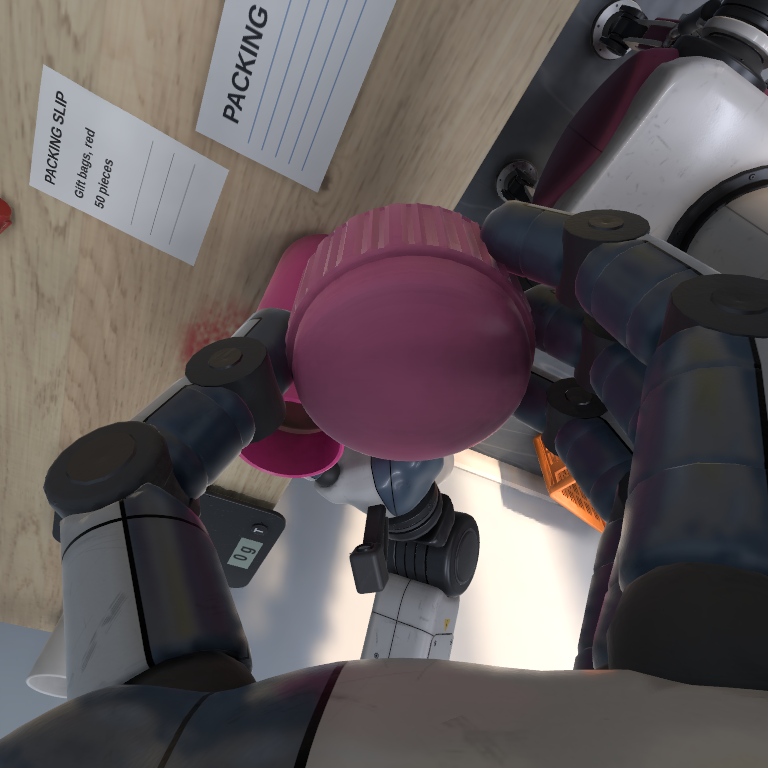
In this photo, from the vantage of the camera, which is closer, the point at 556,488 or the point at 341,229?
the point at 341,229

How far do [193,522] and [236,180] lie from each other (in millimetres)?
267

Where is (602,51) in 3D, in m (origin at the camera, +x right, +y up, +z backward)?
(0.433, 0.659, -0.953)

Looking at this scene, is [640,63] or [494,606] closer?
[640,63]

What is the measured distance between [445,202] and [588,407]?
0.713ft

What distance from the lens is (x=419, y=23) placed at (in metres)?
0.246

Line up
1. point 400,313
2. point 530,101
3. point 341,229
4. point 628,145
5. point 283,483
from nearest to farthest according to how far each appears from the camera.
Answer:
point 400,313 < point 341,229 < point 283,483 < point 628,145 < point 530,101

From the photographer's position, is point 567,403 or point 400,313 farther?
point 567,403

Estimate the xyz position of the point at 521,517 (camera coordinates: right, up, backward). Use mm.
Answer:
(461, -448, -1614)

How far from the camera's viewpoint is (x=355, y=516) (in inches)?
51.12

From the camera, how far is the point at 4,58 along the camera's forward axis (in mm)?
260

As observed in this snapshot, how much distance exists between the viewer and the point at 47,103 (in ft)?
0.893

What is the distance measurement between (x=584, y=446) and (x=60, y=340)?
1.323 feet

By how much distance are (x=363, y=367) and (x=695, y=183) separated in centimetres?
67.4

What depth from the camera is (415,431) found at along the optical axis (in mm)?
119

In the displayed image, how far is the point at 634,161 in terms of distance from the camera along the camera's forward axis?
583 mm

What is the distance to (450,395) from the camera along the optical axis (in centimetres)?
11.1

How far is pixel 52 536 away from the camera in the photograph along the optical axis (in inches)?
21.85

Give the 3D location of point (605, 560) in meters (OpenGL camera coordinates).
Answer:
(0.043, -0.035, -0.094)

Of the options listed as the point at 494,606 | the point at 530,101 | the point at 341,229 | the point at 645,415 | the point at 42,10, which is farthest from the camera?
the point at 494,606

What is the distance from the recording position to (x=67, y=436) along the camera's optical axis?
0.447 m

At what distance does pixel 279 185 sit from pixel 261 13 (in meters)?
0.085

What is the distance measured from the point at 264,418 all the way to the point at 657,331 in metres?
0.084
